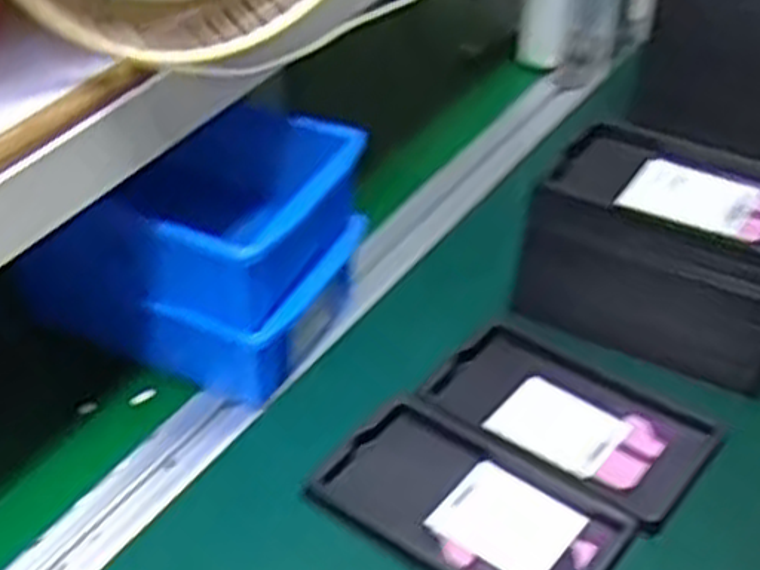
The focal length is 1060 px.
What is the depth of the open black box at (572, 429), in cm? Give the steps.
Opposite edges: (458, 350), (691, 486)
Physical size ≈ 16.2 cm
Size in the image = √((691 - 458)² + (486 - 350)²) = 270 px
Depth = focal length · physical size / size in the image = 1060 · 16.2 / 270 = 63.6 cm
